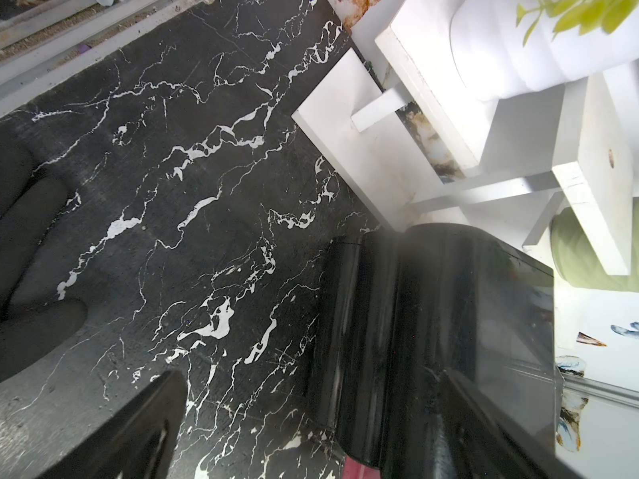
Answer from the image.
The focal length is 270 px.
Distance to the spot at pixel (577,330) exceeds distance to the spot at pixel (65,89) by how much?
about 15 centimeters

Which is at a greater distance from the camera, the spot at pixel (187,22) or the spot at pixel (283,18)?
the spot at pixel (283,18)

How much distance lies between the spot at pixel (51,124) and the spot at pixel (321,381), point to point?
about 34 centimeters

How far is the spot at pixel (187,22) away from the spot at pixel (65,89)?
about 14 centimeters

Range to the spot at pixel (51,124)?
about 22 centimeters

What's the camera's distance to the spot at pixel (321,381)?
about 30 centimeters

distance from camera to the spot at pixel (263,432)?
about 29 centimeters

